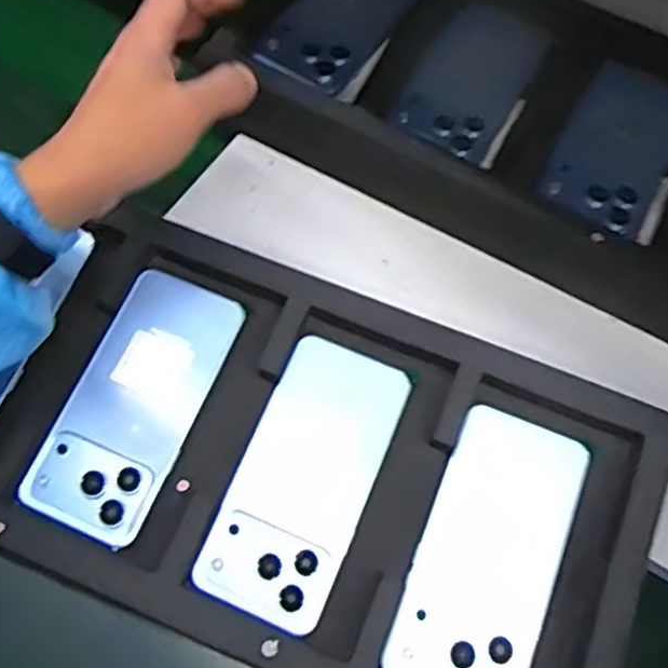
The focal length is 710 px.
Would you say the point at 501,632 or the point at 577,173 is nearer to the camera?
the point at 501,632

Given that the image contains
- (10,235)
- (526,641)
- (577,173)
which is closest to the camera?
(10,235)

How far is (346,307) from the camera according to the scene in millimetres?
444

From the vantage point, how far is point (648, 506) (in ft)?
1.354

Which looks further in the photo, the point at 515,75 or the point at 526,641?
the point at 515,75

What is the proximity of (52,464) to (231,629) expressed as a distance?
14.2cm

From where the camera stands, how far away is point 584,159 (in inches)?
19.11

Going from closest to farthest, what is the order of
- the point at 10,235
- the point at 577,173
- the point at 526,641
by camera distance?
the point at 10,235 → the point at 526,641 → the point at 577,173

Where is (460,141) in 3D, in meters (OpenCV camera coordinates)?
(0.087, -0.132, 0.488)

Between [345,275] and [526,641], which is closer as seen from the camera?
[526,641]

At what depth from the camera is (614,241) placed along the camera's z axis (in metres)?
0.473

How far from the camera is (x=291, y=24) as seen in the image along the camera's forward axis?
52.1 centimetres

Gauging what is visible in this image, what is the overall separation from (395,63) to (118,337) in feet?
0.924

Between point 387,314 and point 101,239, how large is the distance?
0.193 metres

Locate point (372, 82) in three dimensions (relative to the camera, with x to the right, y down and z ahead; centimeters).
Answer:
(2.8, -18.4, 51.7)

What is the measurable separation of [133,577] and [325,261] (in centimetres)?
23.6

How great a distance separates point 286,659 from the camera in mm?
384

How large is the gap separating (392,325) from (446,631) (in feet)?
0.579

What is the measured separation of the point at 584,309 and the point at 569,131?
124 millimetres

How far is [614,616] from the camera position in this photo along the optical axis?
1.284 ft

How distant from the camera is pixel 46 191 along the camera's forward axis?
0.354 m

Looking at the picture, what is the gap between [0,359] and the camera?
1.223 ft

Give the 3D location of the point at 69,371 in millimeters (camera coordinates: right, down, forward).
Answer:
(-163, 23, 438)
